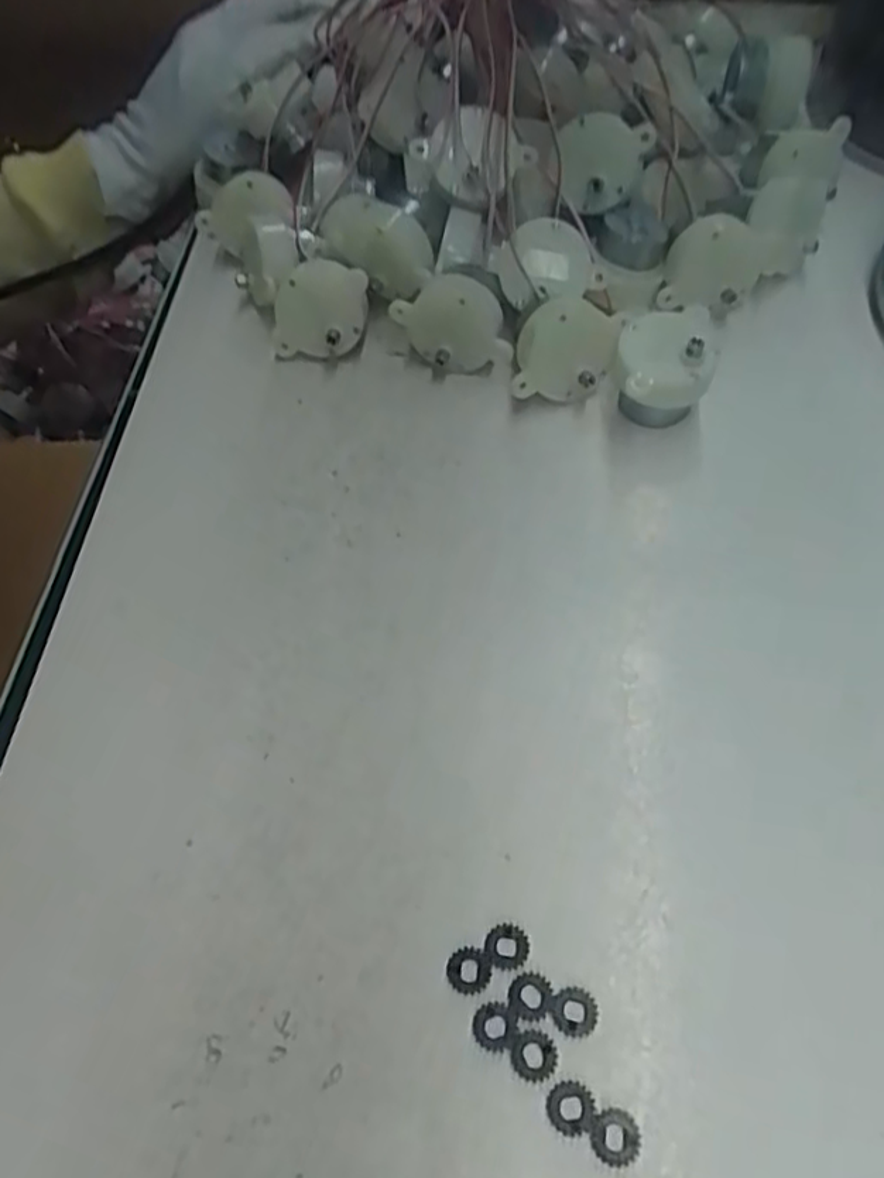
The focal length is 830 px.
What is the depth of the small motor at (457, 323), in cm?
29.1
